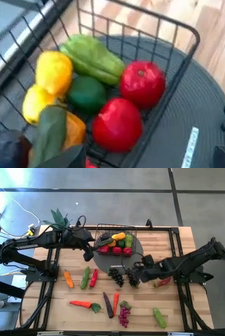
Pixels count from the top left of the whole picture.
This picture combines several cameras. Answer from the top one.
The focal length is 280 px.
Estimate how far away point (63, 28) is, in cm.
50.8
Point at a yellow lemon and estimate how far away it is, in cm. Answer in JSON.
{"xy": [52, 72], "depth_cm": 36.3}
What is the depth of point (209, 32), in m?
0.51
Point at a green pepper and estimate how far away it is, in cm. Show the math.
Location: (93, 55)
Endpoints: (68, 39), (118, 82)
Size in pixels = √((118 − 68)² + (82 − 39)²) = 66 px
Physical size ≈ 9.6 cm
Depth = focal length × physical size ÷ size in pixels = 280 × 9.6 ÷ 66 = 40.7 cm
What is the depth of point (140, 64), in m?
0.40
